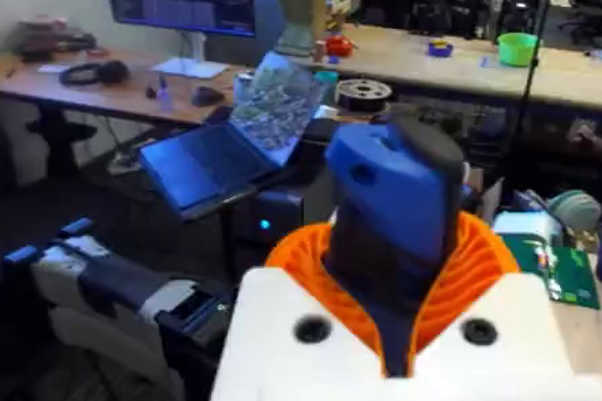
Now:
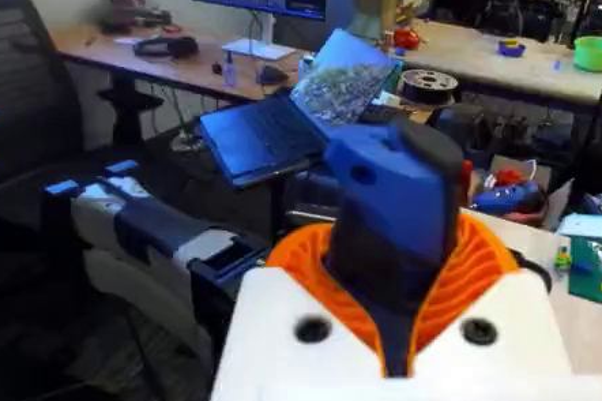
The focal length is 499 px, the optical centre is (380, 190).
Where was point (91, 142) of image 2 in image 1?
[24, 176]
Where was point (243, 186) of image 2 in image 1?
[192, 218]
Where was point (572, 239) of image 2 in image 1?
[504, 237]
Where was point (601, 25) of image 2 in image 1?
[521, 21]
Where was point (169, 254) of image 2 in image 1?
[136, 308]
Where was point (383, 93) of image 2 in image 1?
[321, 107]
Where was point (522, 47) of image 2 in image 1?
[450, 46]
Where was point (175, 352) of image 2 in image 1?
[136, 381]
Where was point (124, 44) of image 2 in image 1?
[49, 73]
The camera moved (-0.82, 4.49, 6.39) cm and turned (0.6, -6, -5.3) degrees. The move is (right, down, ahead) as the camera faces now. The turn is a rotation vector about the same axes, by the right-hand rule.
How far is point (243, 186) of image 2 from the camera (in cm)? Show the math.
Same point in image 1: (192, 218)
Lens distortion: small
Without the rotation = (192, 218) rotated by (-0.6, 6, 5.3) degrees = (248, 208)
Disparity in y = 208 - 186 = 22 px
Pixels from centre = 208 - 190 = 18 px
Depth = (focal length * move down - pixels from centre * move ahead) / disparity = (499 * 4.49 - 18 * 6.39) / 22 = (2240.51 - 115.02) / 22 = 2125.49 / 22 = 96.6 cm
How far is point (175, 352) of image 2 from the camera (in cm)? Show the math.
Same point in image 1: (136, 381)
Lens distortion: small
Without the rotation = (136, 381) rotated by (-0.6, 6, 5.3) degrees = (181, 358)
Disparity in x = 181 - 175 = 6 px, too small to triangulate
Depth by eye ≈ 161.3 cm
